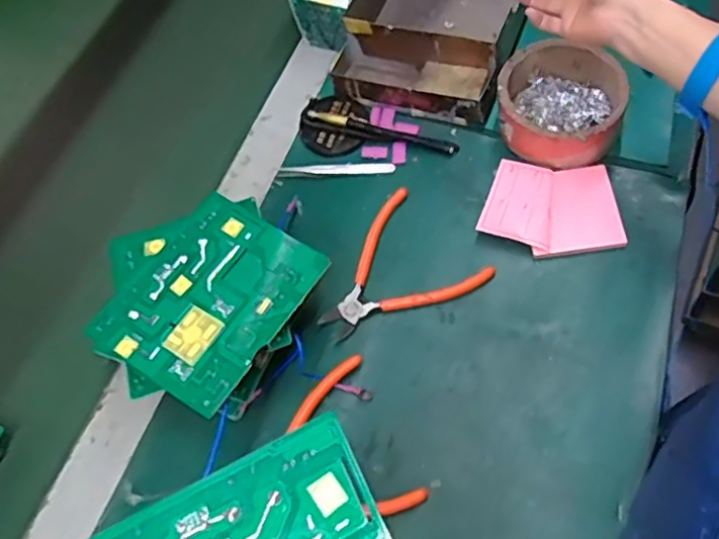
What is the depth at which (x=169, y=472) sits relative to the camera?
21.01 inches

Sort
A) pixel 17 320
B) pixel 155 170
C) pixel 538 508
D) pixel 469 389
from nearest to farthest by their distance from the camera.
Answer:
pixel 538 508 < pixel 469 389 < pixel 17 320 < pixel 155 170

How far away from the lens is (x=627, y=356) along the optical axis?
1.577 ft

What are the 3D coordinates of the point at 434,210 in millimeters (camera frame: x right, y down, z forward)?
(72, -55, 576)

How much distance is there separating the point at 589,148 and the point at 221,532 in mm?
416

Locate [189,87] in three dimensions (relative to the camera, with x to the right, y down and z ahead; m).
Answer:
(-0.183, -0.207, 0.744)

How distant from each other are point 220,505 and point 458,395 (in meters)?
0.243

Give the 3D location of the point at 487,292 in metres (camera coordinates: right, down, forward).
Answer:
(0.114, 0.020, 0.533)

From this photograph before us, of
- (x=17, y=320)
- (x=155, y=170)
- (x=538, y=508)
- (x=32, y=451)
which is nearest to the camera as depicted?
(x=538, y=508)

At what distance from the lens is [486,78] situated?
577 mm

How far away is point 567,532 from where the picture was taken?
0.441 m

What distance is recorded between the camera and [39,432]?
1.850ft

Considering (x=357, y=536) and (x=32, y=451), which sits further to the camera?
(x=32, y=451)

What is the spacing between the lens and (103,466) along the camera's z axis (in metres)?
0.539

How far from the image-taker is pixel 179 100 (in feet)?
2.432

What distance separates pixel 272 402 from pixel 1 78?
50.6 cm

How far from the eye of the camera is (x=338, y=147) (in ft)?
2.045

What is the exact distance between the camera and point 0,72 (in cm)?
77.2

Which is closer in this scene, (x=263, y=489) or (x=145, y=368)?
(x=263, y=489)

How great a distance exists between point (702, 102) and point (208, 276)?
38.7cm

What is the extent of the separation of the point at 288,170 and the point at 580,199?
281 mm

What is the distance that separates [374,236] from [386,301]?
0.063 m

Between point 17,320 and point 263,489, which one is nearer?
point 263,489
